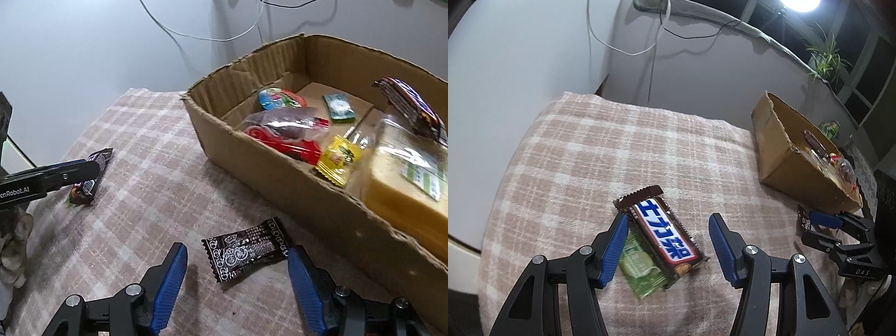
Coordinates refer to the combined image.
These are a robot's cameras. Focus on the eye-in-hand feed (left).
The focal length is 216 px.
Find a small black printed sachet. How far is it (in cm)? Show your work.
Pixel: (248, 251)
Edges: (210, 262), (288, 236)
Apparent size = √((288 - 210)² + (262 - 236)²) = 82 px
Actual size ≈ 5.0 cm
Distance = focal length × actual size / apparent size = 216 × 5.0 / 82 = 13.2 cm
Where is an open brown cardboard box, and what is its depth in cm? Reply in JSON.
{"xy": [262, 169], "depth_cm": 10.7}
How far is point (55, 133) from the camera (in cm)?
26.1
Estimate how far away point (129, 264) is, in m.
0.142
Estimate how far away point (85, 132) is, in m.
0.289
